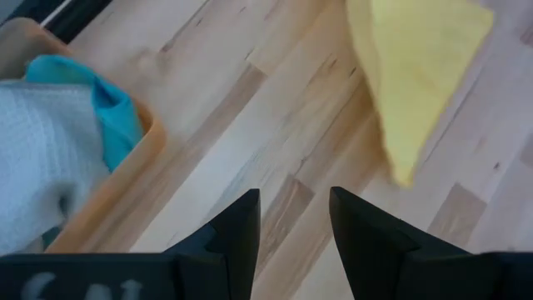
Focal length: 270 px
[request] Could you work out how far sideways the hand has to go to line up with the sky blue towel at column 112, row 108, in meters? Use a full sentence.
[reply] The lateral shift required before the jaws line up with the sky blue towel at column 112, row 108 is 0.158 m left.
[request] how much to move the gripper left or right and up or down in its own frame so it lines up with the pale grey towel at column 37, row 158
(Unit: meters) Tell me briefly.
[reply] The gripper should go 0.211 m left and 0.028 m down.
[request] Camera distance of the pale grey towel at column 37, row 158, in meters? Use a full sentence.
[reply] Along the camera's viewing axis, the pale grey towel at column 37, row 158 is 0.230 m out.
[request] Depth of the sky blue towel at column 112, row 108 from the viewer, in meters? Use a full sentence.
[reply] In camera coordinates, the sky blue towel at column 112, row 108 has a depth of 0.250 m.
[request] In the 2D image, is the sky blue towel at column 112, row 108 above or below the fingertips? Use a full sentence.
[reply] In the 2D image, the sky blue towel at column 112, row 108 is above the fingertips.
